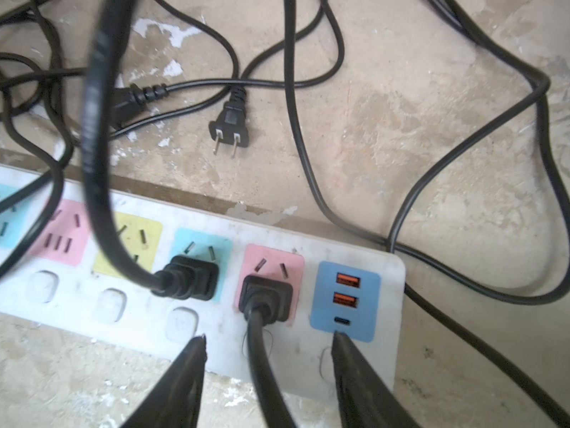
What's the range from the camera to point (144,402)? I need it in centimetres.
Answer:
6.0
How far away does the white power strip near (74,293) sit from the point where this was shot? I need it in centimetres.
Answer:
12.7
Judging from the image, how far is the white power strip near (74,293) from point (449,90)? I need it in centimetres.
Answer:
28.3
